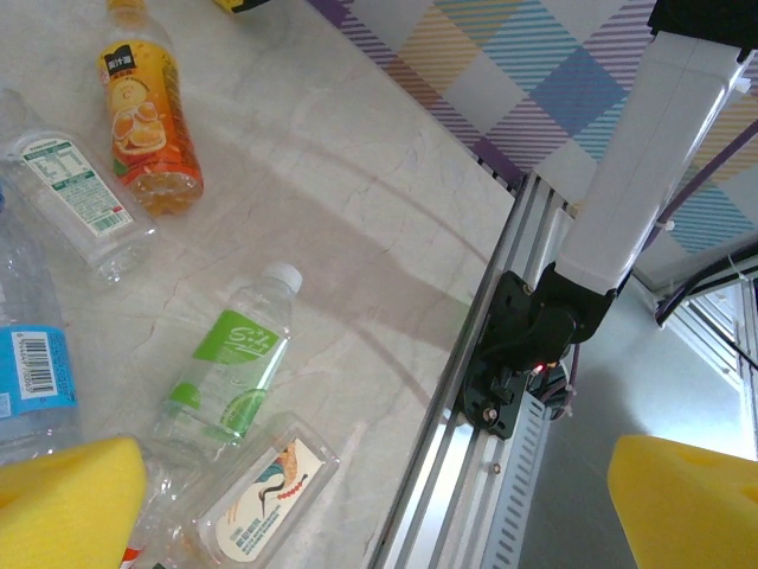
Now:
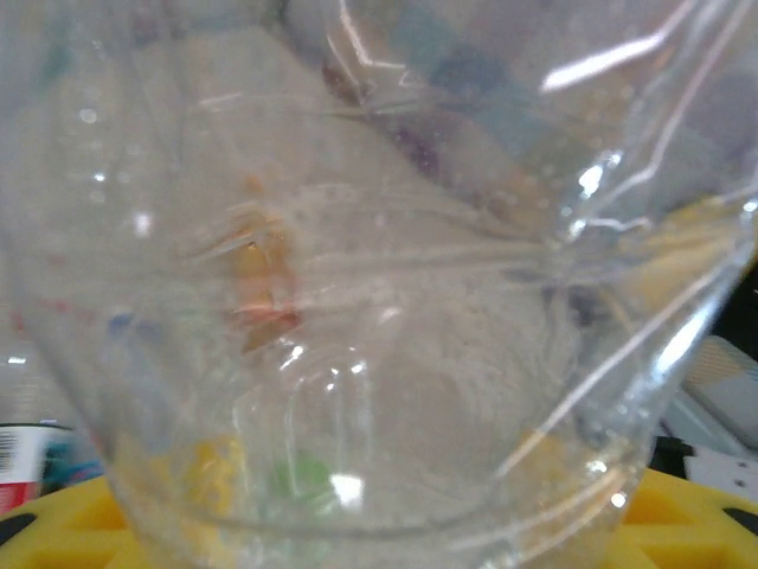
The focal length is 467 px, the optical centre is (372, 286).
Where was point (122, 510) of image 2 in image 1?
on the gripper
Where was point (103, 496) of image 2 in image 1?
on the gripper
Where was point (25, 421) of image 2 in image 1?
out of view
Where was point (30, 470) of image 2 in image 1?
out of view
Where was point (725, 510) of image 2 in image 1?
on the gripper
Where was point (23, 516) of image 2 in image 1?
on the gripper
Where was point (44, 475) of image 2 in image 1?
out of view
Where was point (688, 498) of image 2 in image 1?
on the gripper
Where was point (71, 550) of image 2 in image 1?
on the gripper
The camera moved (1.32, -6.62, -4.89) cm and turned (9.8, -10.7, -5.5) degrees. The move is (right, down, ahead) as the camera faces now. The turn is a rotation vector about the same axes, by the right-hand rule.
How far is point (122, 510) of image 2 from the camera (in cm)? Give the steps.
Same point in image 1: it moves with the camera, so can't triangulate
Depth by eye ≈ 7.0 cm
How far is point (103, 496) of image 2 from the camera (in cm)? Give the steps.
Same point in image 1: it moves with the camera, so can't triangulate
Depth by eye ≈ 6.8 cm
